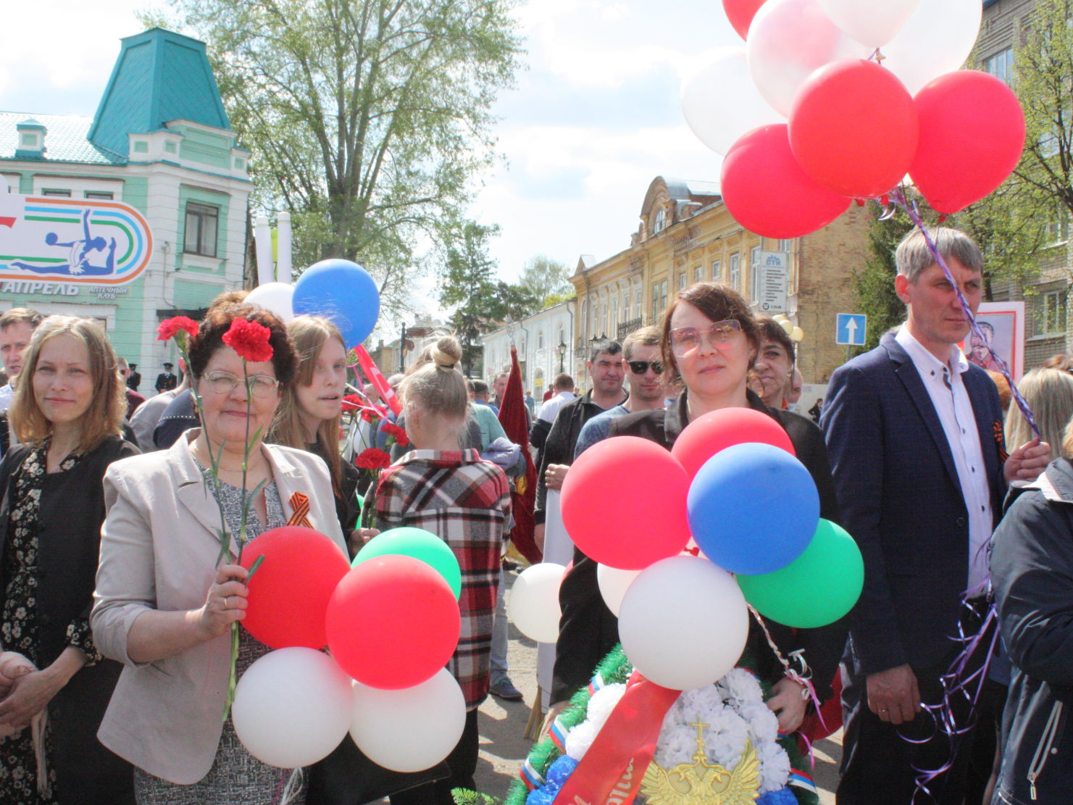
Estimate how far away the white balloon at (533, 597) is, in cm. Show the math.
Edges: (540, 562), (540, 642)
True size ≈ 22.7 cm
Apparent size = 642 − 562 = 80 px
Focal length ≈ 920 px
Depth = focal length × true size / apparent size = 920 × 22.7 / 80 = 261.1 cm
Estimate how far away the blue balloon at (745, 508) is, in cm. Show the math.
Edges: (686, 508), (819, 508)
True size ≈ 25.1 cm
Apparent size = 819 − 686 = 133 px
Depth = focal length × true size / apparent size = 920 × 25.1 / 133 = 173.6 cm
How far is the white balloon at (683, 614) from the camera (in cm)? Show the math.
Edges: (681, 554), (681, 691)
True size ≈ 26.4 cm
Apparent size = 691 − 554 = 137 px
Depth = focal length × true size / apparent size = 920 × 26.4 / 137 = 177.3 cm
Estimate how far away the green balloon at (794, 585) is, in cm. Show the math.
Edges: (760, 614), (858, 548)
True size ≈ 23.5 cm
Apparent size = √((858 − 760)² + (614 − 548)²) = 118 px
Depth = focal length × true size / apparent size = 920 × 23.5 / 118 = 183.2 cm
